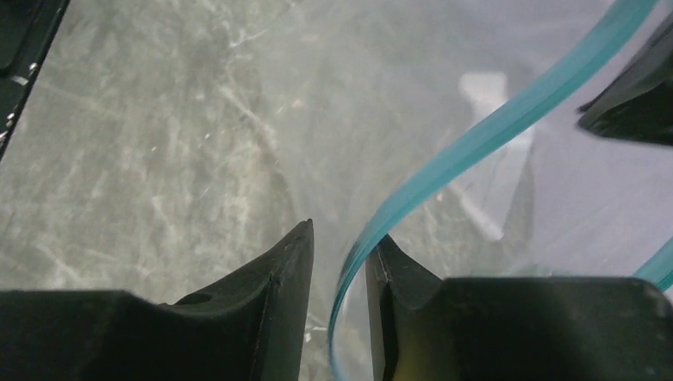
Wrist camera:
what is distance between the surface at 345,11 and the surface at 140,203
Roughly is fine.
32 cm
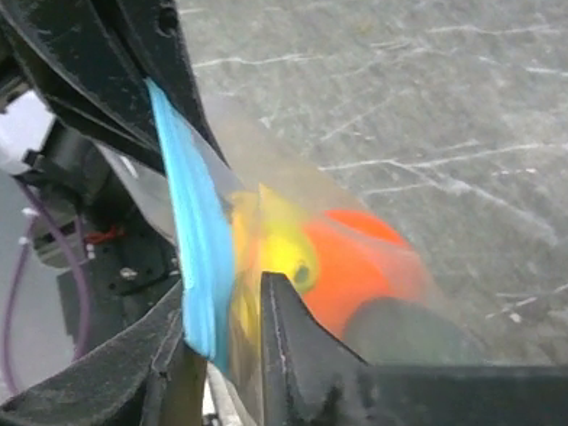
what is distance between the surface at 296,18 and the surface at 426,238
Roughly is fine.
29 cm
